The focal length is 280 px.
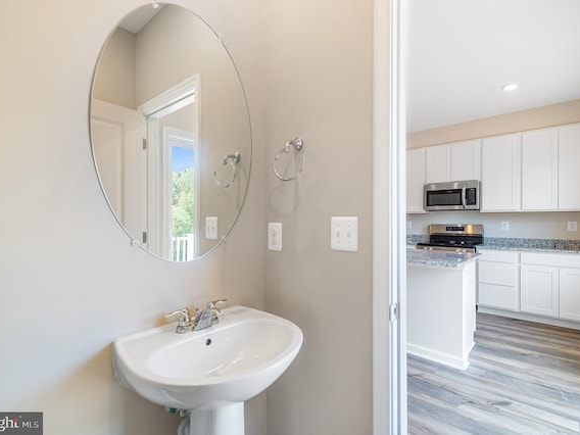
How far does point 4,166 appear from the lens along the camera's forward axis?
2.42 feet

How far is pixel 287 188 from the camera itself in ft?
4.06

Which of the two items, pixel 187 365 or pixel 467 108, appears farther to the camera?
pixel 467 108

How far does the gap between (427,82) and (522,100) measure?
57.1 inches

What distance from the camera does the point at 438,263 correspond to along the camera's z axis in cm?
230

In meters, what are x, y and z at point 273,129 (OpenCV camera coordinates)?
(-0.08, -0.41, 1.31)

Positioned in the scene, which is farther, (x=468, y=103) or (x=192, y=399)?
(x=468, y=103)

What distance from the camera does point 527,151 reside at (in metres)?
3.54

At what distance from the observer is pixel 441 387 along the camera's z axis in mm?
2095

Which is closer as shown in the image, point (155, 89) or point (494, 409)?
point (155, 89)

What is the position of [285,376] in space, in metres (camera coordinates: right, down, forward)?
(-0.02, 0.68, 1.21)

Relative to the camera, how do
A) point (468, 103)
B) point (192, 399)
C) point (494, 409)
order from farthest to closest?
point (468, 103) → point (494, 409) → point (192, 399)

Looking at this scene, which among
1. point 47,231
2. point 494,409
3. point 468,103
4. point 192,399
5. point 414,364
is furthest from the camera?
point 468,103

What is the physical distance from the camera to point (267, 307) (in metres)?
1.32

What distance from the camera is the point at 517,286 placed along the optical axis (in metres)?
3.46

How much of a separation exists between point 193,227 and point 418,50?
8.26 feet

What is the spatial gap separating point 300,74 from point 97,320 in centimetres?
115

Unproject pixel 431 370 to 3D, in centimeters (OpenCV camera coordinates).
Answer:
(119, 128, 234)

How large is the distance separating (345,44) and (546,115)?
13.2ft

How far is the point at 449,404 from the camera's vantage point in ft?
6.23

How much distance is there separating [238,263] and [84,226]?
22.6 inches

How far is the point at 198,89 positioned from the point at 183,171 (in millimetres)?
344

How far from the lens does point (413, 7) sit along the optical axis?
197cm
